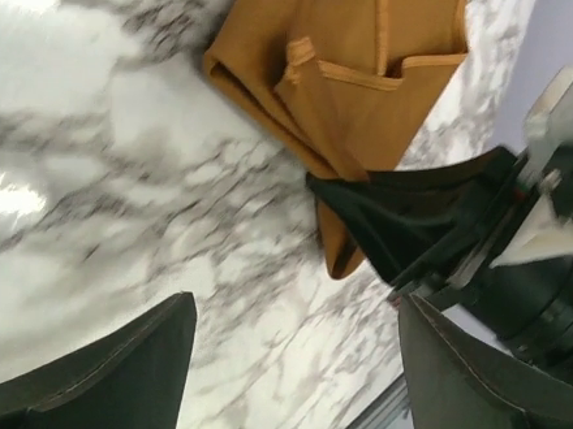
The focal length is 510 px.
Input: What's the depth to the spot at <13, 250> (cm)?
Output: It's about 17.3 centimeters away.
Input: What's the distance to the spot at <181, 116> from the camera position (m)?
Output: Maybe 0.215 meters.
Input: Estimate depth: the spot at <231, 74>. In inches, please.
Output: The spot at <231, 74> sits about 8.7 inches away.
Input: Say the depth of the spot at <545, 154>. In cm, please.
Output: Close to 17.3 centimeters.
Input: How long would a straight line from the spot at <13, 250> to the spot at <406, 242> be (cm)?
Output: They're about 18.2 centimeters apart.
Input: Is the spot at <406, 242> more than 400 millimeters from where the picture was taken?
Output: no
